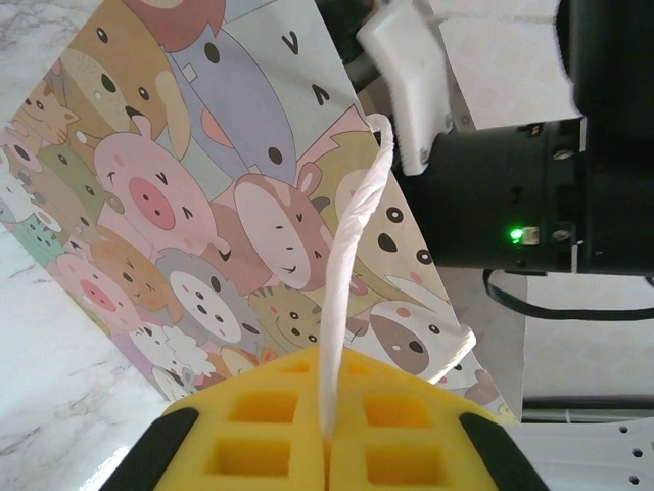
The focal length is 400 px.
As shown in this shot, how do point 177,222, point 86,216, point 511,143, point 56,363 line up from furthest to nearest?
point 56,363 → point 86,216 → point 177,222 → point 511,143

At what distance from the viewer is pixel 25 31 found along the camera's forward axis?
296 millimetres

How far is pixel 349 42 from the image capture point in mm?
132

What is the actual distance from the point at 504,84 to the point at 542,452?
41.8 cm

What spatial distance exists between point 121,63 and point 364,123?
0.087m

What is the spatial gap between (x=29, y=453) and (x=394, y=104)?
0.295 meters

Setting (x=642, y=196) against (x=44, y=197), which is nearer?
(x=642, y=196)

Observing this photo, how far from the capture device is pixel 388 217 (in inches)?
4.92

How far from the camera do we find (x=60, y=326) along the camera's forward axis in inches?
10.82

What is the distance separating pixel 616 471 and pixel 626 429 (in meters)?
0.031

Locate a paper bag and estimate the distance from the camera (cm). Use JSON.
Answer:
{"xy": [203, 205], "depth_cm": 15.6}

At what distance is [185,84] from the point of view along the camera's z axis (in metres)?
0.126

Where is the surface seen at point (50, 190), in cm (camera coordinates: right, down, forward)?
(-13.9, -2.7, 20.0)

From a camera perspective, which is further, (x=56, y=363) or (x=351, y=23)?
(x=56, y=363)

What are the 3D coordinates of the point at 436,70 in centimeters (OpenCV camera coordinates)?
(4.1, -6.4, 14.7)

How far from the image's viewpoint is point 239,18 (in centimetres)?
10.6

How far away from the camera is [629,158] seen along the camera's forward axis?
0.384 feet

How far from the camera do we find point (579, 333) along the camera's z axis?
61.8 cm
